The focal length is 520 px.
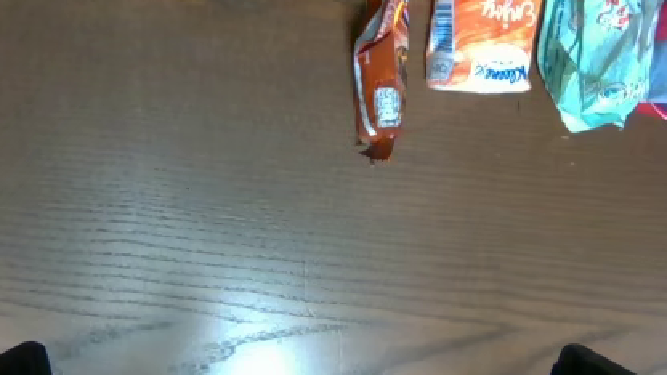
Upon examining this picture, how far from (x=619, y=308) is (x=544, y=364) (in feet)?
0.209

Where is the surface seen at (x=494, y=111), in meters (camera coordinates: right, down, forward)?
(0.094, -0.045, 0.314)

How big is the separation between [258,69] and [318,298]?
0.462ft

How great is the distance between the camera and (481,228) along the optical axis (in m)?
0.330

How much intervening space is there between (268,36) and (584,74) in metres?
0.167

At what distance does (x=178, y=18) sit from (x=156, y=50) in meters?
0.020

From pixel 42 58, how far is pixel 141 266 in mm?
124

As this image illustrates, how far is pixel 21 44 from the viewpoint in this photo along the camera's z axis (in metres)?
0.255

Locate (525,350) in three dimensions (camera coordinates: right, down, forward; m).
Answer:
(0.128, 0.109, 0.357)

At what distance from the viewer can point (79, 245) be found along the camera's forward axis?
283 millimetres

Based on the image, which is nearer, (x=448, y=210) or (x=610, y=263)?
(x=448, y=210)

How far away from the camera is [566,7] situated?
0.901 feet

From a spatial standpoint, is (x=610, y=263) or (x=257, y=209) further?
(x=610, y=263)

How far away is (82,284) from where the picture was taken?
0.945 feet

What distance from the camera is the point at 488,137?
1.040 feet

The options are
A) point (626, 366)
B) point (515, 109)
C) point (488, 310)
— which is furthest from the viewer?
point (626, 366)

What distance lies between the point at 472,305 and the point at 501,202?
0.069 meters

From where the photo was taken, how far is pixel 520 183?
0.328m

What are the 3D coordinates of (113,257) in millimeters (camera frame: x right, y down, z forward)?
(-126, 40, 288)

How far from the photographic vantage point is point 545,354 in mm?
361

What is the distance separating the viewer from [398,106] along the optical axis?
0.847ft

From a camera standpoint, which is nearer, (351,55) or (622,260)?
(351,55)

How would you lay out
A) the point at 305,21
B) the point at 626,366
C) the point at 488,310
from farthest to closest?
the point at 626,366 → the point at 488,310 → the point at 305,21
